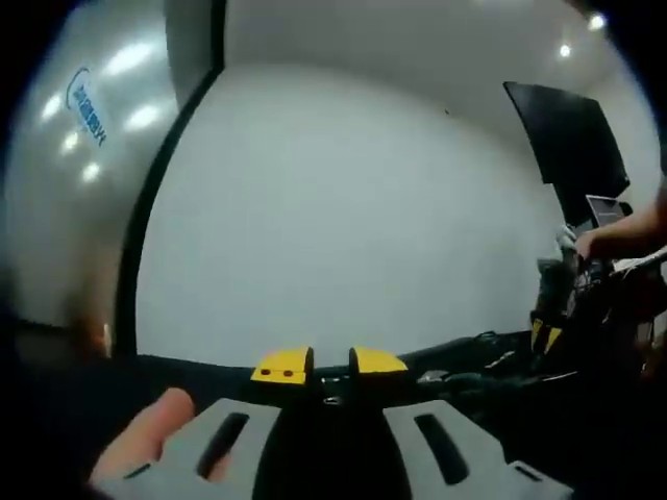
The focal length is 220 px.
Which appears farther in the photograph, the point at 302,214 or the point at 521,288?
the point at 521,288

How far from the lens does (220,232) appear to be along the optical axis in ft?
2.07

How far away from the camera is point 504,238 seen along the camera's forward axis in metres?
1.04

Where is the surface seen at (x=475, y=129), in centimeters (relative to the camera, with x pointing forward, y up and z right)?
(142.0, 103.2, 119.1)

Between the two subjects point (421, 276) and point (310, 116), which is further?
point (310, 116)

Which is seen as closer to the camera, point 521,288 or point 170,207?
point 170,207

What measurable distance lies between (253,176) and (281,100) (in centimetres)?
51.1

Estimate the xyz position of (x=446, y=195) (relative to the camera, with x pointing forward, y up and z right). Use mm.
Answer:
(976, 268, 539)

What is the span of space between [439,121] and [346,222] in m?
1.17

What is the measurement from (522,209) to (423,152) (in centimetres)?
102.7

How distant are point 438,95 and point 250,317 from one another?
78.65 inches

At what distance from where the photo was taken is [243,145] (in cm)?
75.5

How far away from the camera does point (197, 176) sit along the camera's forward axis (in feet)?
2.18

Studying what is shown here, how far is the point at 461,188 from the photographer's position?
1038 millimetres

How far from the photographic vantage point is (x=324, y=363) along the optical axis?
1.957 feet

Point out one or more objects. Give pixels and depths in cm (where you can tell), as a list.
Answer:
- dark table (469,370)
- black screen (563,135)
- white wall (344,208): 78.2 cm

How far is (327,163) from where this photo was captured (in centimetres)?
83.1

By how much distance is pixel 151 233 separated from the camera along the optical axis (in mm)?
553
